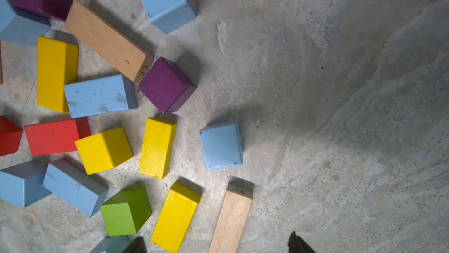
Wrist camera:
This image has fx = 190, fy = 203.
(1) Which way does the blue bar at (99, 96) slide in the picture if it's pulled away from the purple cube at (167, 85), right or left?
A) right B) left
Solution: B)
(2) In a left-right flipped copy of this picture, which side would the lone cube at (221, 145) be on relative to the blue bar at (99, 96), left or right?
A) right B) left
Solution: B)
(3) When listing objects in order starting from the image's left edge, does the yellow bar at (156, 146) come before or after the gripper?
A) after B) before
Solution: B)
(4) If I pad the canvas so the yellow bar at (156, 146) ends up centred, which side needs no padding, right or left?
A) left B) right
Solution: B)
(5) Would the blue bar at (99, 96) have a bigger row number than the yellow bar at (156, 146) in an image array where row 0 is the top?
A) no B) yes
Solution: A)
